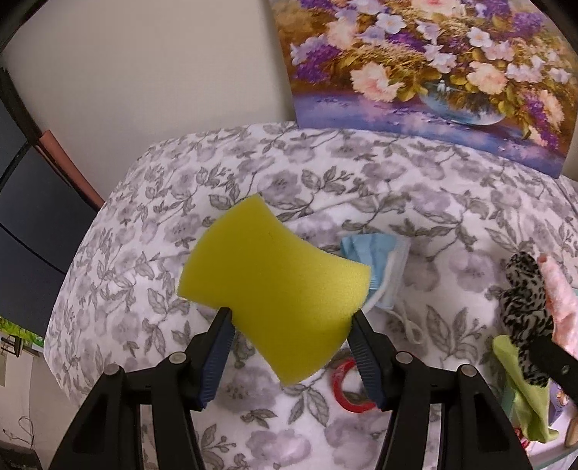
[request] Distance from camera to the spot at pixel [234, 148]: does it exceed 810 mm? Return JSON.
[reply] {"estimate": false}
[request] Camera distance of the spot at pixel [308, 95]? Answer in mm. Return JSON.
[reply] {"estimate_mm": 376}
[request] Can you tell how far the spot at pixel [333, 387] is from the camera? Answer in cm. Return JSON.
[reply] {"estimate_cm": 18}
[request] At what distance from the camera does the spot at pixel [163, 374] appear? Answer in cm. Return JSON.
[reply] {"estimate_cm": 6}
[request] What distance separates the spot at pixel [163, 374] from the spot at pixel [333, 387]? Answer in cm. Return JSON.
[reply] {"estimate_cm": 17}
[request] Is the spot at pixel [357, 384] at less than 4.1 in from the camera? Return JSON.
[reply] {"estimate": false}
